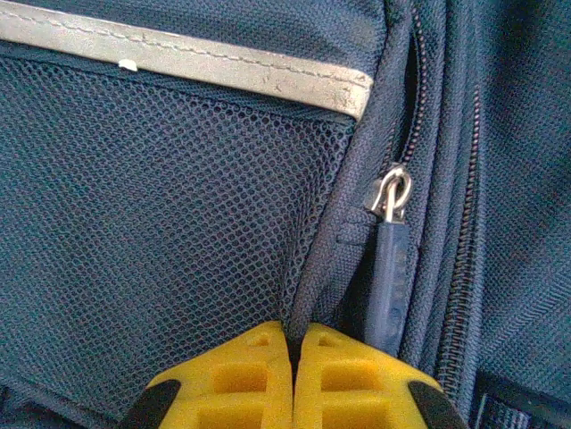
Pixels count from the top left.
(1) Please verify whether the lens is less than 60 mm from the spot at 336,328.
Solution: No
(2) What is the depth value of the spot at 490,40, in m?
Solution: 0.107 m
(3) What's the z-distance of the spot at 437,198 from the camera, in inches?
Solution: 3.5 in
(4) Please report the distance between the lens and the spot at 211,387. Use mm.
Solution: 65 mm
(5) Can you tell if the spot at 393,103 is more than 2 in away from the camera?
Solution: Yes
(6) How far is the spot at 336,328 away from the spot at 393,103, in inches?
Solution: 2.2 in
